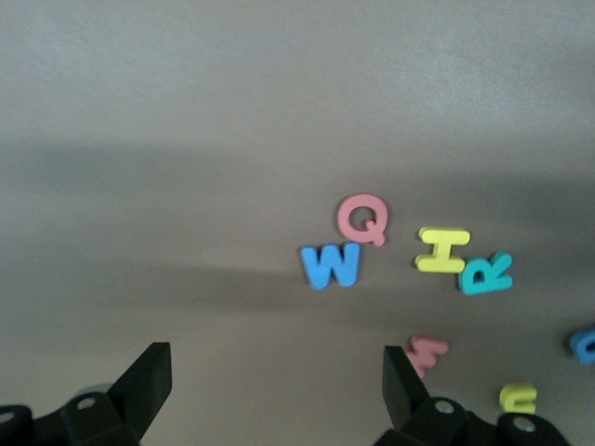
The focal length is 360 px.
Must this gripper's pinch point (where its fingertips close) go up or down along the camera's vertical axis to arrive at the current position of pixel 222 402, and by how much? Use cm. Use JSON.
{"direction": "down", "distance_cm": 7.9}

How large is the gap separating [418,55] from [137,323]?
26.5 cm

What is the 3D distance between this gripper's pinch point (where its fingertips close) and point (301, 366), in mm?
122

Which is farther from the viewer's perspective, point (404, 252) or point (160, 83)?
point (404, 252)

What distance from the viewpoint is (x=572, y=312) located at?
0.860 ft

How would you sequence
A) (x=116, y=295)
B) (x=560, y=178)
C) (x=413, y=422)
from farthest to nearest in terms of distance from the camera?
1. (x=116, y=295)
2. (x=560, y=178)
3. (x=413, y=422)

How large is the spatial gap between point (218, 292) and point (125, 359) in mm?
96

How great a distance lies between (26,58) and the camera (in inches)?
8.44

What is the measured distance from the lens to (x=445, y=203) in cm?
23.9

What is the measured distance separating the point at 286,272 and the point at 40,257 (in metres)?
0.17

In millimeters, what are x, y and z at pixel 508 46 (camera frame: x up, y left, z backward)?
(107, -123, -211)

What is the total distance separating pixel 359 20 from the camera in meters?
0.21

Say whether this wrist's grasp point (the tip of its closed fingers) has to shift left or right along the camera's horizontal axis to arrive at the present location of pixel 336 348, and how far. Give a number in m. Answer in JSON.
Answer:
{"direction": "right", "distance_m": 0.037}

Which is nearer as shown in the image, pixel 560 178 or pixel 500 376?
pixel 560 178

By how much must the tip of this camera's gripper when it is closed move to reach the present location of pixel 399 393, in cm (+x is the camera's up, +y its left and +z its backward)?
(0.4, -4.5, 4.0)

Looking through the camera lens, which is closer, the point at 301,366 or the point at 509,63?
the point at 509,63

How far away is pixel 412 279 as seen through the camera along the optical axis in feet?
0.84

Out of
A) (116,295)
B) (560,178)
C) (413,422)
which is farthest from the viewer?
(116,295)

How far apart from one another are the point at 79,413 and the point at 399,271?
0.20 m

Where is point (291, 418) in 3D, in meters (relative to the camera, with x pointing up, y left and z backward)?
(-0.156, 0.007, -0.292)

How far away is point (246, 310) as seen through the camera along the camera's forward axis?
0.865 feet

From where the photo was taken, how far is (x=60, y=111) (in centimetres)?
22.3

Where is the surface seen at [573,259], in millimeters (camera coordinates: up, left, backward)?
(-23, -191, -250)

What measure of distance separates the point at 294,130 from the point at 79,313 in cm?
20.6

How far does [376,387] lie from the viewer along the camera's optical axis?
28.3 cm

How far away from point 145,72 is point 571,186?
0.921 feet

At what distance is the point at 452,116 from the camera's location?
0.732ft
